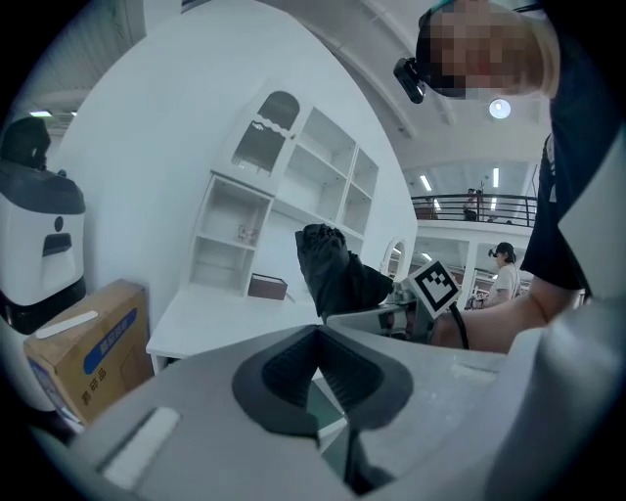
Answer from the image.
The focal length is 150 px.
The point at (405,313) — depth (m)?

0.167 meters.

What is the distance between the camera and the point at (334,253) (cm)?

20.2 centimeters.

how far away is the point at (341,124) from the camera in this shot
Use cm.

104.4 centimeters.

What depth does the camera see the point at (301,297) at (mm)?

900 millimeters.

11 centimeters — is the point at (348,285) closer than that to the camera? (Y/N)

N.

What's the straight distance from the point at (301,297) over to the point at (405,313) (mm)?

788 millimeters.

